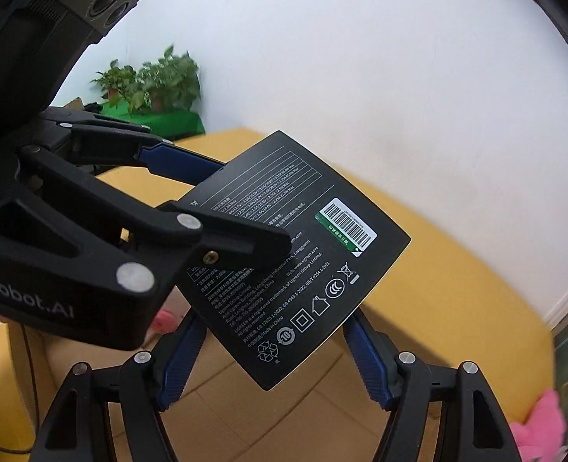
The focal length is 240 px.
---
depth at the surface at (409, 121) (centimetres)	50.4
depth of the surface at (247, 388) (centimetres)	21.0
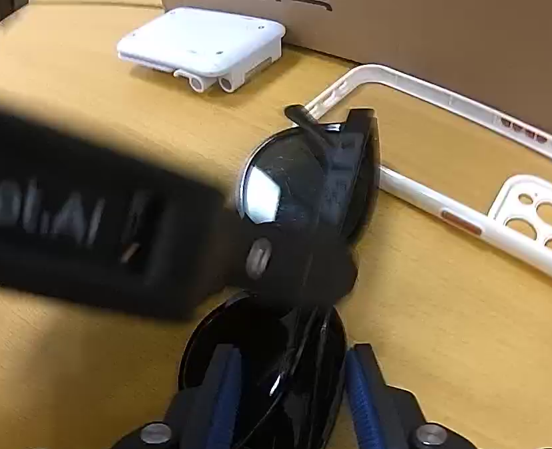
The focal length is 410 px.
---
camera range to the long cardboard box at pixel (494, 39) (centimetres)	15.1
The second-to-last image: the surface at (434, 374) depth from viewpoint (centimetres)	6.5
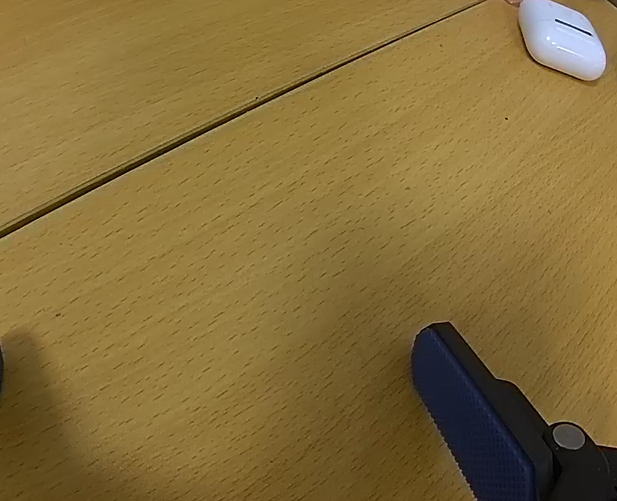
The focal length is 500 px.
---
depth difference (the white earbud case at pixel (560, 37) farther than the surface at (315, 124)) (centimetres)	2.7
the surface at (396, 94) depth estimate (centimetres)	17.4
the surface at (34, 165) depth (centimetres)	13.4
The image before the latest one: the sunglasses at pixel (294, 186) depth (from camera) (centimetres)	14.3
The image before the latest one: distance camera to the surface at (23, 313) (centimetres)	15.4
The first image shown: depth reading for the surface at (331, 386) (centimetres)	22.3
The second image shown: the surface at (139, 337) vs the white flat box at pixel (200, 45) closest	surface at (139, 337)
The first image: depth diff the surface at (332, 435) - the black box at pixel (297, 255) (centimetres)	7.0
